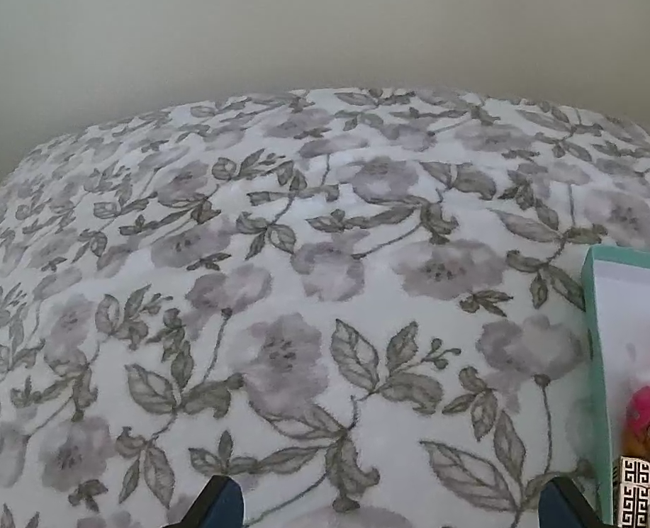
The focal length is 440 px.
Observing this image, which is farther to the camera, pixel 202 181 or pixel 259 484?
pixel 202 181

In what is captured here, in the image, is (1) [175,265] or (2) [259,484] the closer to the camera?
(2) [259,484]

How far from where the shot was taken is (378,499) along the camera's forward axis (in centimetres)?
19.7

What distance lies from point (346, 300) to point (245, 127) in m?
0.300

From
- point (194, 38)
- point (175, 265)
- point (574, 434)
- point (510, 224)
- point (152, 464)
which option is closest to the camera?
point (574, 434)

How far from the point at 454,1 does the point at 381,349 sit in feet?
1.381

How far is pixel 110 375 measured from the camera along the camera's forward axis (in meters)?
0.287

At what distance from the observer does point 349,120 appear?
46.0 cm

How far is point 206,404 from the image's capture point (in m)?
0.256

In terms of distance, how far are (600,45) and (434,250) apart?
36.5 cm

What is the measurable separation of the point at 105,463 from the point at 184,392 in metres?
0.074

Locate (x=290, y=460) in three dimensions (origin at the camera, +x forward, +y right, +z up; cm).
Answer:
(22.1, -2.1, -10.6)

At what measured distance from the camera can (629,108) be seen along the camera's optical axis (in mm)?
426

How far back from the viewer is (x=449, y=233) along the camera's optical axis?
31.5cm

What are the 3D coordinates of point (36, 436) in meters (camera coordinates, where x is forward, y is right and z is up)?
(0.264, -0.229, -0.113)

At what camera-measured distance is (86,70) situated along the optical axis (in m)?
0.614

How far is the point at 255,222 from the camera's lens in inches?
14.08

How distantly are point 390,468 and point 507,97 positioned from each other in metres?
0.436

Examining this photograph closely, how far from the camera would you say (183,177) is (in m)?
0.449

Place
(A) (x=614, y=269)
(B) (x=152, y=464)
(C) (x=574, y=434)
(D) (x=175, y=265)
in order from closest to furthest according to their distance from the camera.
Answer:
(C) (x=574, y=434), (B) (x=152, y=464), (A) (x=614, y=269), (D) (x=175, y=265)

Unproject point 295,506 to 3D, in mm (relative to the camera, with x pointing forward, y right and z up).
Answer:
(202, -19, -125)

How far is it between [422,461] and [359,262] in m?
0.149
